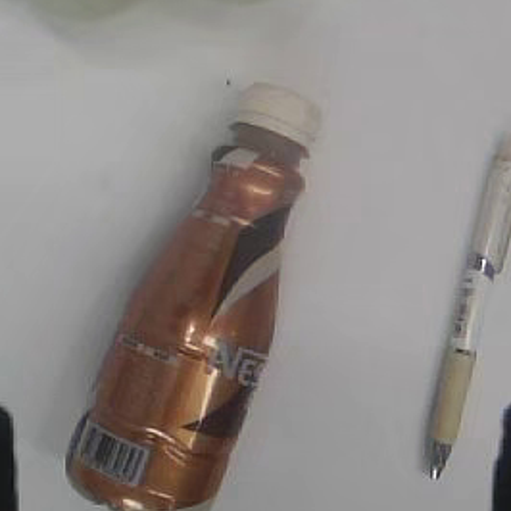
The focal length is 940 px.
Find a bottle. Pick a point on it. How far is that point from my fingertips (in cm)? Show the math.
Where the fingertips would meet: pixel (257, 471), depth ≈ 12.0 cm
Bottle: pixel (150, 446), depth ≈ 32.9 cm
Forward = object depth − fingertip depth = 32.9 − 12.0 = 20.9 cm
Right of the fingertips ≈ -3.3 cm
Down from the fingertips ≈ 4.6 cm
Distance = √(forward² + right² + down²) = √(20.9² + (-3.3)² + 4.6²) = 21.7 cm
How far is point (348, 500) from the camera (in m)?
0.396
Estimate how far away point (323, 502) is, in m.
0.395
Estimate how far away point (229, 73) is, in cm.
39.1
